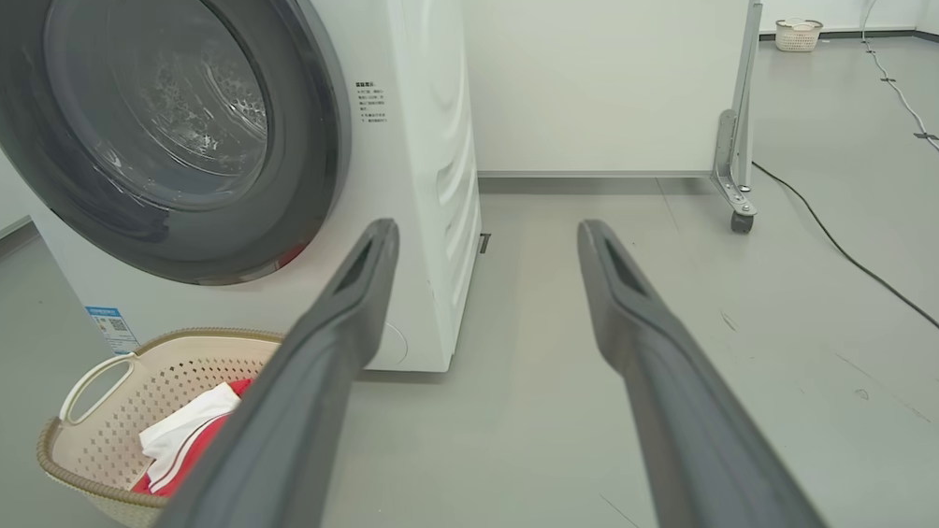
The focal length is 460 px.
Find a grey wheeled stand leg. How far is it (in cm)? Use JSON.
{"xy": [726, 138], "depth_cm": 108.0}
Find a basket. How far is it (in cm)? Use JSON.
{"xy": [197, 358], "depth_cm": 66.9}
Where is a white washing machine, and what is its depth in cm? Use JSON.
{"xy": [194, 7], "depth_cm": 49.0}
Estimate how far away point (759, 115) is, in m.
1.676
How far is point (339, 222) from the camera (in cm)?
59.6
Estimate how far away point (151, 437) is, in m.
0.598
